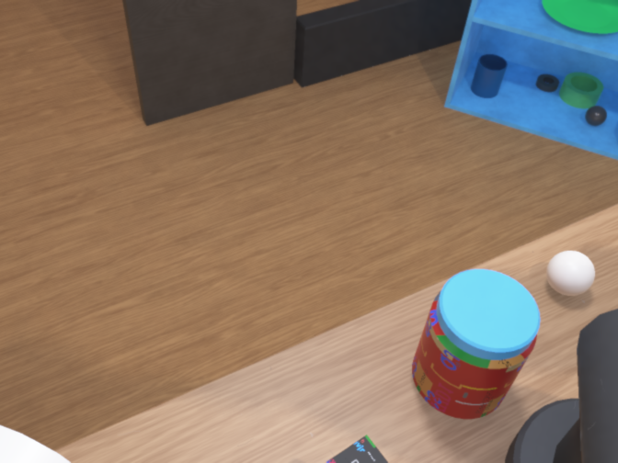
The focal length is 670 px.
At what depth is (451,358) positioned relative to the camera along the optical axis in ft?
1.661

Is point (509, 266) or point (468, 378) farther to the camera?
point (509, 266)

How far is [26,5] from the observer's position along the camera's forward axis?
7.202 ft

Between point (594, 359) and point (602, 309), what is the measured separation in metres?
0.229

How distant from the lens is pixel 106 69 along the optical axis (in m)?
1.992

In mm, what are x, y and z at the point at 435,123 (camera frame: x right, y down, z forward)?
(357, -305, 1907)

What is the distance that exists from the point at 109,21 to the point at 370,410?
6.313ft

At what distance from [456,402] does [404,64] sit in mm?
1684

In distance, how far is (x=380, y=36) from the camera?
1.988 m

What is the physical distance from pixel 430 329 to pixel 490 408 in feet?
0.307

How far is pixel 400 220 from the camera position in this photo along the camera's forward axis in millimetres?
1659

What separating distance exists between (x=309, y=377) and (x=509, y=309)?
7.13 inches

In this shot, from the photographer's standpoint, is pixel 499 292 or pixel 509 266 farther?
pixel 509 266

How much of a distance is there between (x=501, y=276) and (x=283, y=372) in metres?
0.201

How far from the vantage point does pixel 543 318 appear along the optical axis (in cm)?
63.7

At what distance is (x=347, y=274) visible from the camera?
1.541m

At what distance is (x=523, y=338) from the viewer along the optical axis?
0.491 m

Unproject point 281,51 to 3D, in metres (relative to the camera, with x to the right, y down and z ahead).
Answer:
(-0.076, -0.504, 1.884)

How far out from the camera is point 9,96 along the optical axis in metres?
1.886

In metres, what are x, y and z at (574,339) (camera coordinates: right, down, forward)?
(0.243, 0.099, 0.624)
